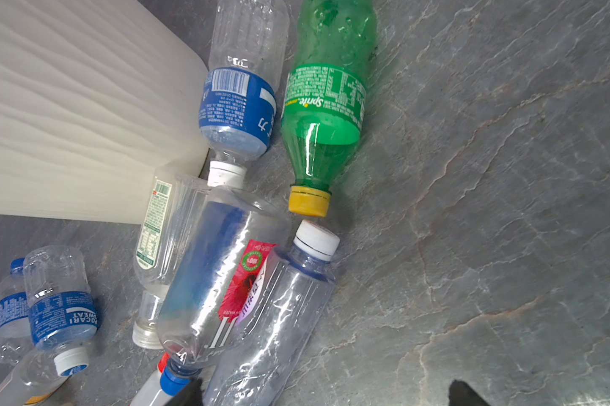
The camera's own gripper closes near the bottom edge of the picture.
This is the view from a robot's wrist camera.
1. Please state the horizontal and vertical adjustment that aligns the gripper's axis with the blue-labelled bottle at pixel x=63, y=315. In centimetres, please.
32.2 cm left; 15.5 cm down.
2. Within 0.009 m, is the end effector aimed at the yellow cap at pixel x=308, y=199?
No.
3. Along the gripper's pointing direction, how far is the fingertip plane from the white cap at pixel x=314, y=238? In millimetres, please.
117 mm.
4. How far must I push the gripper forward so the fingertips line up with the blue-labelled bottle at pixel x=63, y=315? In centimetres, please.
21.4 cm.
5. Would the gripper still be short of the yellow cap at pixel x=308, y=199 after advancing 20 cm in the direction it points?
No.
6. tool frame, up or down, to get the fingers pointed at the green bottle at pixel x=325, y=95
Up.
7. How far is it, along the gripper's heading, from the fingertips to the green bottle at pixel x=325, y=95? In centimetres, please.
14.7 cm.
